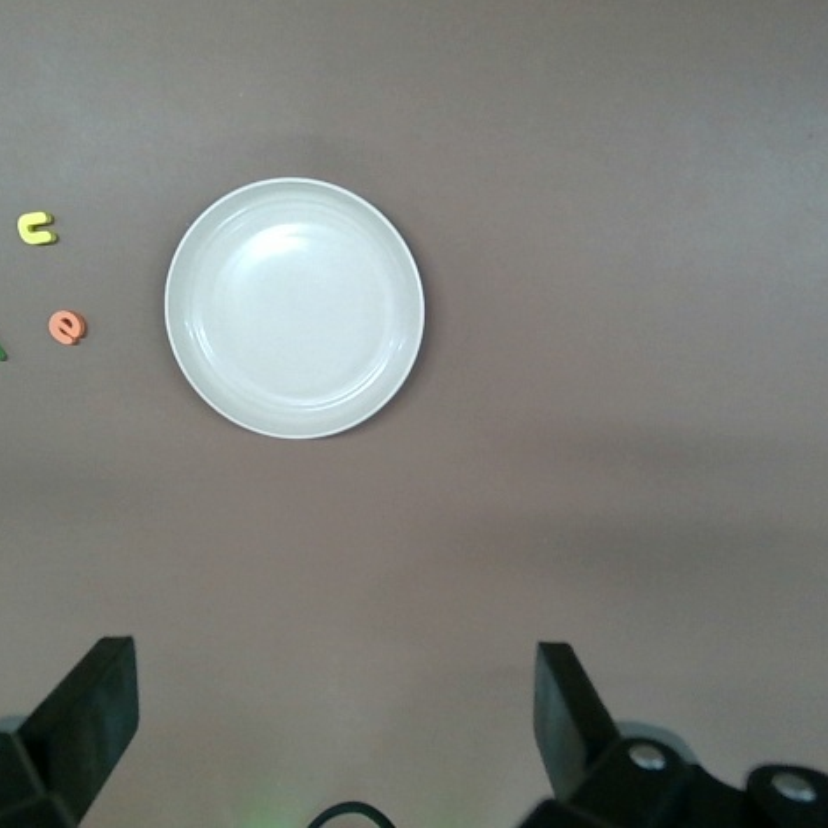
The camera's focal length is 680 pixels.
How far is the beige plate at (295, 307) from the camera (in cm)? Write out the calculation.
Physical size ≈ 20.0 cm
Opposite edges: (165, 309), (425, 309)
Apparent size = 425 - 165 = 260 px
Distance = focal length · physical size / apparent size = 680 · 20.0 / 260 = 52.3 cm
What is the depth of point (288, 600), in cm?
59.9
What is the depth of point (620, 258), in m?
0.531
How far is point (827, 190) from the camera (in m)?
0.516
